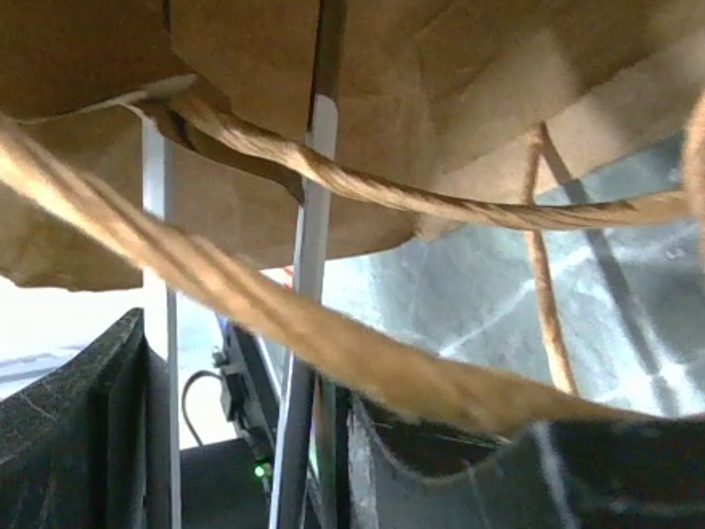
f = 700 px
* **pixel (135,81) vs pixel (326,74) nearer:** pixel (135,81)
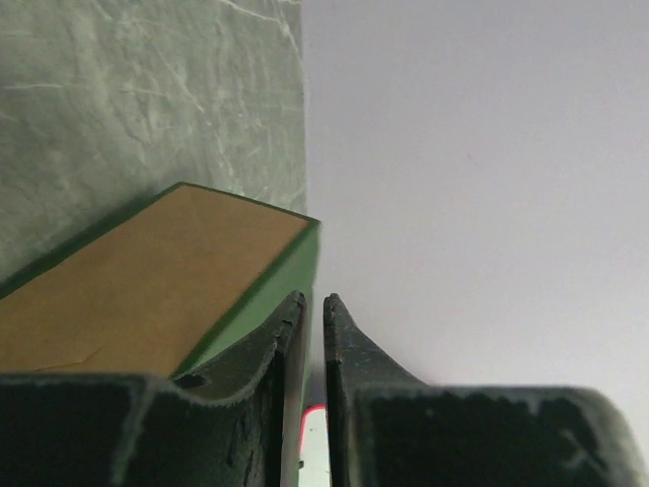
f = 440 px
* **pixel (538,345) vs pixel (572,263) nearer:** pixel (572,263)
